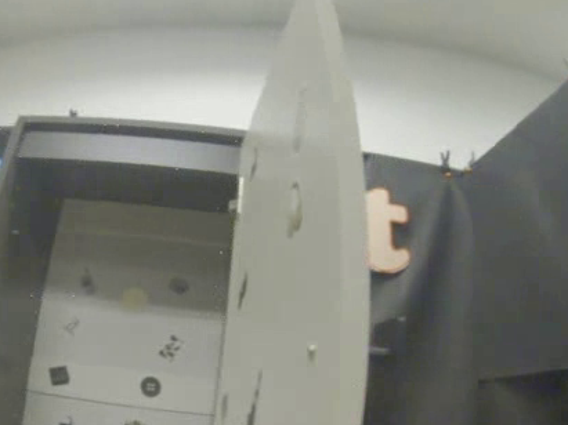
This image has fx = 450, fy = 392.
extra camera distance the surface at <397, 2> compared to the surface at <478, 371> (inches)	25.9
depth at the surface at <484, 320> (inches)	45.6
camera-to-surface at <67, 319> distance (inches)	29.0
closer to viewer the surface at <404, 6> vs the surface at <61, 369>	surface at <61, 369>
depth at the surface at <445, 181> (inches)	56.2
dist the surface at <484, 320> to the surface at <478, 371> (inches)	6.3
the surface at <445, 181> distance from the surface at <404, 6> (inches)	39.3
